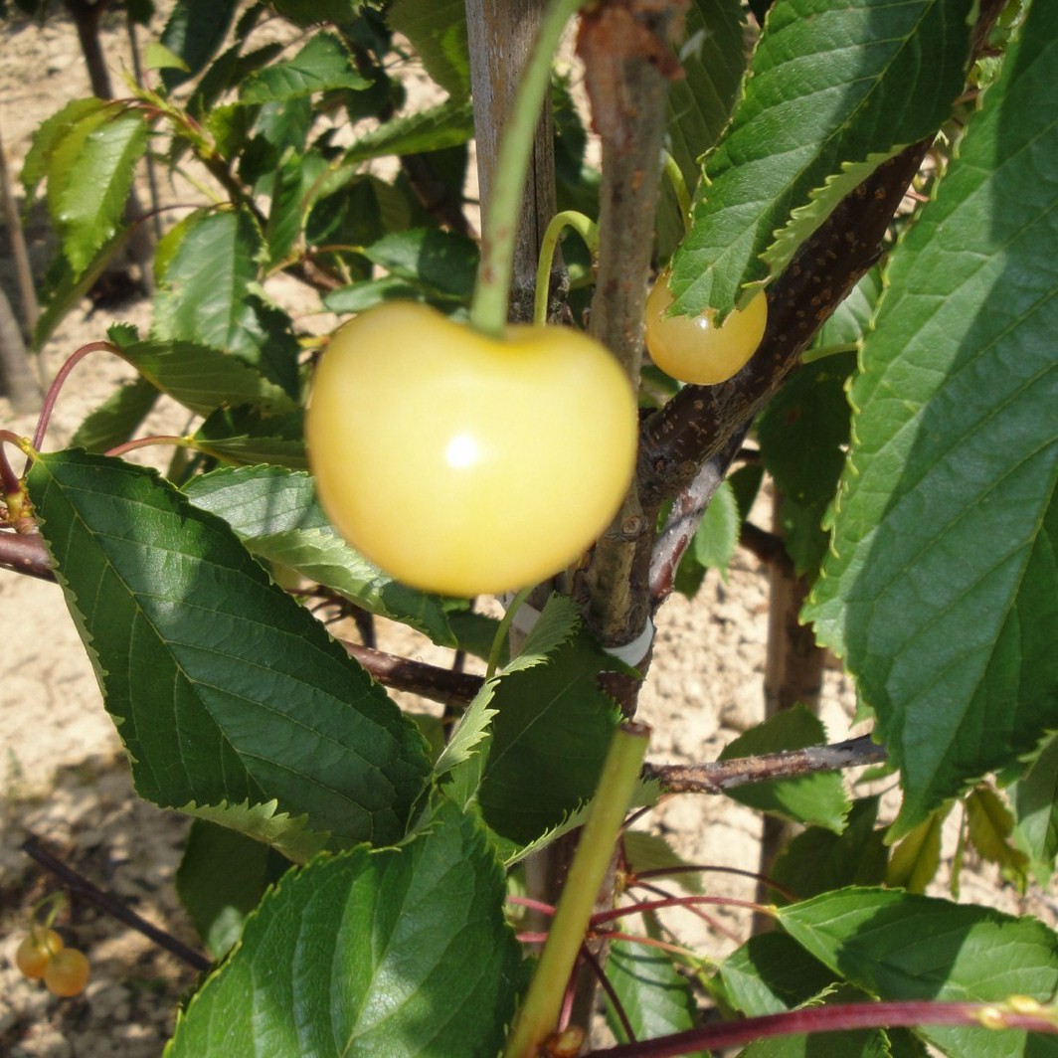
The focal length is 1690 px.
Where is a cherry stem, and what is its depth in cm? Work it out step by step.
Location: (548, 254)
Opposite edges: (532, 320), (579, 213)
Size in the image = √((579 - 532)² + (320 - 213)²) = 117 px
Real size ≈ 1.8 cm
Distance = focal length · real size / size in the image = 1690 · 1.8 / 117 = 26.0 cm
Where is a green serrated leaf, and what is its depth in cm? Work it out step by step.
Location: (218, 661)
Opposite edges: (31, 467), (393, 839)
Size in the image = √((393 - 31)² + (839 - 467)²) = 519 px
Real size ≈ 9.9 cm
Distance = focal length · real size / size in the image = 1690 · 9.9 / 519 = 32.2 cm
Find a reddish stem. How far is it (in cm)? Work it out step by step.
Location: (60, 384)
Opposite edges: (33, 445), (96, 342)
Size in the image = √((96 - 33)² + (445 - 342)²) = 121 px
Real size ≈ 2.9 cm
Distance = focal length · real size / size in the image = 1690 · 2.9 / 121 = 40.5 cm
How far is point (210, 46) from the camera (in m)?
0.544
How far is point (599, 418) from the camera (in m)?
0.206
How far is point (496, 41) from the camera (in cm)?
29.5
